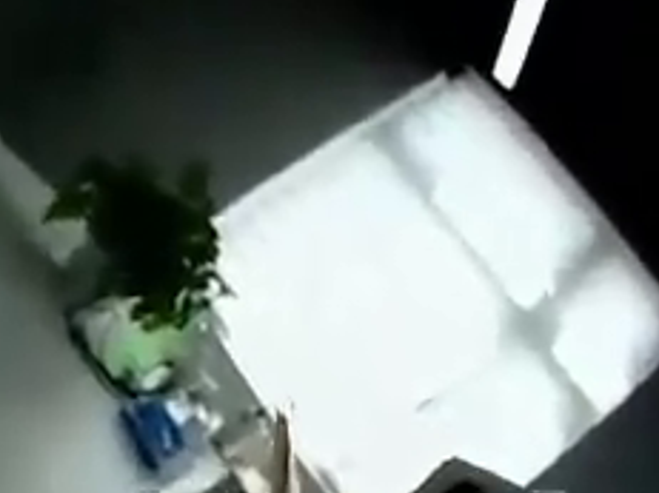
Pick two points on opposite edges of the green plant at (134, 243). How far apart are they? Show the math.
Physical size ≈ 35.6 cm
Endpoints: (125, 160), (143, 325)
Apparent size = sqrt((143 - 125)^2 + (325 - 160)^2) = 166 px
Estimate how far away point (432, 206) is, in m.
2.755
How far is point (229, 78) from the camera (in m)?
2.828
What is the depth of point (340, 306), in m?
2.666
